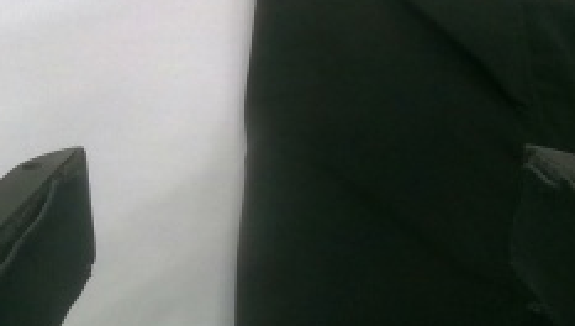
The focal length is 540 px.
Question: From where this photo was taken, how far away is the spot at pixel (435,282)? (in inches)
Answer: 6.4 in from the camera.

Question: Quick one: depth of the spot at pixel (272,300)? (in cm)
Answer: It's roughly 15.3 cm from the lens.

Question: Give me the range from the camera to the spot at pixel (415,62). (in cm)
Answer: 20.4 cm from the camera.

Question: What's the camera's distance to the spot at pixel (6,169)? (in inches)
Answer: 6.0 in.

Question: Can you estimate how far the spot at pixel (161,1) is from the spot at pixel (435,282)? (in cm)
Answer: It's about 13.4 cm.

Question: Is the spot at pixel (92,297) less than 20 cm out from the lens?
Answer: yes

